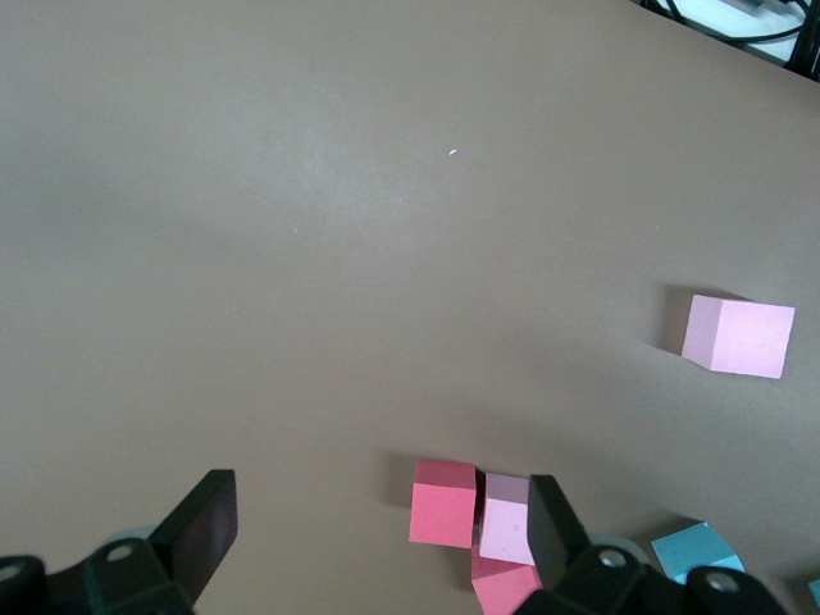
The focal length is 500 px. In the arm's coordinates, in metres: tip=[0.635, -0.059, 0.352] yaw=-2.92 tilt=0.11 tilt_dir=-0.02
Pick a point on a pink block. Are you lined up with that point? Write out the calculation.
Pink block: at (442, 513)
Spot straight below the gripper: (440, 350)
Offset right in the image: about 0.002 m
Offset up in the image: about -0.148 m
Image right, in the arm's axes = (cos(yaw), sin(yaw)) = (cos(-2.92), sin(-2.92)) = (-0.976, -0.220)
Image up, in the arm's axes = (-sin(yaw), cos(yaw)) = (0.220, -0.976)
Move = offset right * image right + offset up * image up = 0.002 * (-0.976, -0.220) + (-0.148) * (0.220, -0.976) = (-0.035, 0.144) m
Goal = tip + move = (0.635, -0.059) + (-0.035, 0.144) = (0.600, 0.085) m
Length of the move = sqrt((-0.035)^2 + 0.144^2) = 0.148 m
Lined up (within 0.02 m)? 0.148 >= 0.02, so no
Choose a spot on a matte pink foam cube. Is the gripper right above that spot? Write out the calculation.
Matte pink foam cube: at (733, 336)
Spot straight below the gripper: (440, 350)
Offset right in the image: about 0.258 m
Offset up in the image: about 0.021 m
Image right, in the arm's axes = (cos(yaw), sin(yaw)) = (cos(-2.92), sin(-2.92)) = (-0.976, -0.220)
Image up, in the arm's axes = (-sin(yaw), cos(yaw)) = (0.220, -0.976)
Move = offset right * image right + offset up * image up = 0.258 * (-0.976, -0.220) + 0.021 * (0.220, -0.976) = (-0.247, -0.077) m
Goal = tip + move = (0.635, -0.059) + (-0.247, -0.077) = (0.388, -0.136) m
Length of the move = sqrt((-0.247)^2 + (-0.077)^2) = 0.259 m
Lined up (within 0.02 m)? 0.259 >= 0.02, so no
